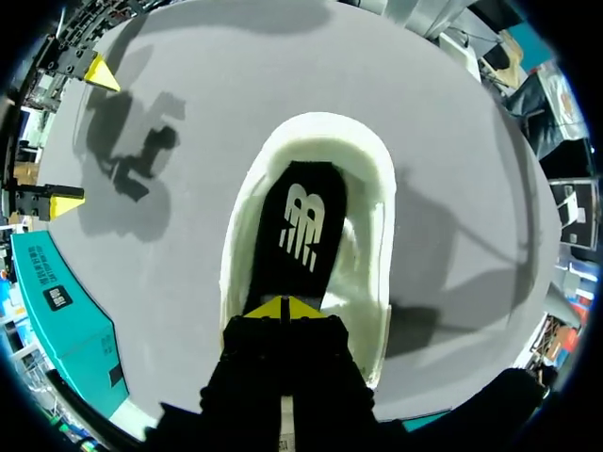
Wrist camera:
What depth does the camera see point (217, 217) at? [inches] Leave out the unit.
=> 7.1
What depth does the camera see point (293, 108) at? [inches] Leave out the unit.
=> 6.7
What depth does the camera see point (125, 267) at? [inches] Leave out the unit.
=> 7.4
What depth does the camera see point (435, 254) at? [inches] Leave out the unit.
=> 6.9
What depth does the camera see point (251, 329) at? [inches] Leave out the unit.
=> 2.9
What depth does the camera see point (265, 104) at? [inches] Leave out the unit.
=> 6.7
